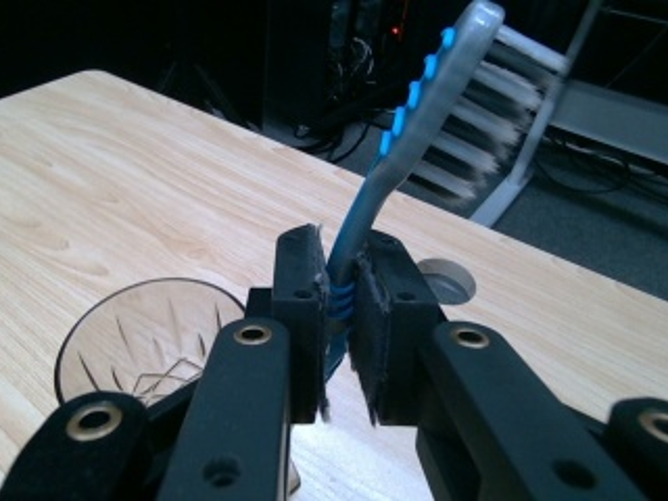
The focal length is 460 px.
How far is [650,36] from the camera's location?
1.354 m

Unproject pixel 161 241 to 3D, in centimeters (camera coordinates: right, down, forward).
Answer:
(-14.2, -0.8, 36.4)

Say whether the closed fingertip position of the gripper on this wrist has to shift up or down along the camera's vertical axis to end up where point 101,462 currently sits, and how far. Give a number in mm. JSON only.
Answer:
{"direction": "down", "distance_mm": 18}

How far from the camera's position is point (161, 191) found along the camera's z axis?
0.414 metres

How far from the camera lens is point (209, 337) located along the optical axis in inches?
8.47

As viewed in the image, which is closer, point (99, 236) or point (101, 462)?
point (101, 462)

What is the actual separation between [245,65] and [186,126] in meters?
1.228

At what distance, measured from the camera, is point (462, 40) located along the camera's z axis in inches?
2.92

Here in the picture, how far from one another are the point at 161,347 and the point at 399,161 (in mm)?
177

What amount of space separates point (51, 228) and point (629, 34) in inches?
62.39

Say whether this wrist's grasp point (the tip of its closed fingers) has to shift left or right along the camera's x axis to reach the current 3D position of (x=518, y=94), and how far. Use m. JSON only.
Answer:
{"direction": "right", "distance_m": 0.032}

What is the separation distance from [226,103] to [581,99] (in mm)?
1130

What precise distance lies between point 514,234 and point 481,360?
1.513m

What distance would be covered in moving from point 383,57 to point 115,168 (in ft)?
5.471

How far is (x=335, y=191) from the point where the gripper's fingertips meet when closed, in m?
0.330

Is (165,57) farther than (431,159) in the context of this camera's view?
Yes

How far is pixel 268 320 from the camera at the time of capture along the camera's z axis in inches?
2.96

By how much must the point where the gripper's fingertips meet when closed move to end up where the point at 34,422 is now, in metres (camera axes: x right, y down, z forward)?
(-0.170, 0.092, 0.131)

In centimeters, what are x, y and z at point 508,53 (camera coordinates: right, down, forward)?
(3.0, -3.4, 8.0)

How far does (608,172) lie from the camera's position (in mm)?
1812

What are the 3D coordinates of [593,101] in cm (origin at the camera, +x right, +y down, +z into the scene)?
(76.1, -44.0, 139.2)

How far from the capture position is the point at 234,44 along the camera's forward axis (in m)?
1.545

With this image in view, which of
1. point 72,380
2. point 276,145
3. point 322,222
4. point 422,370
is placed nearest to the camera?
point 422,370

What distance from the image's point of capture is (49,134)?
1.549 ft

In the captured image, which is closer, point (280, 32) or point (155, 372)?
point (155, 372)

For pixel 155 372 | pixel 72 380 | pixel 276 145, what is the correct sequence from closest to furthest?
pixel 72 380 < pixel 155 372 < pixel 276 145

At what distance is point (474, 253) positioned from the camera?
15.20 inches
